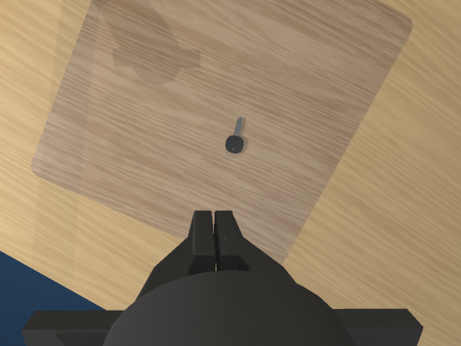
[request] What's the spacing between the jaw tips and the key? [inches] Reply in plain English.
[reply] Approximately 9.1 in.
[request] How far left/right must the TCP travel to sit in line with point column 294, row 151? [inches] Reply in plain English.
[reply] That's 5.1 in to the right.
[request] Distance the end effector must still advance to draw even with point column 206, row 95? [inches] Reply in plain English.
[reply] Close to 9.5 in.
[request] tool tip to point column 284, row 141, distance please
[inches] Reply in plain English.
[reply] roughly 10.1 in
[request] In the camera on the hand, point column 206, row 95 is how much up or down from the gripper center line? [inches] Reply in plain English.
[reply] 1.8 in up in the wrist view.
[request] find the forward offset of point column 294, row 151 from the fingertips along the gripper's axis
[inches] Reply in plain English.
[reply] Around 8.9 in forward.
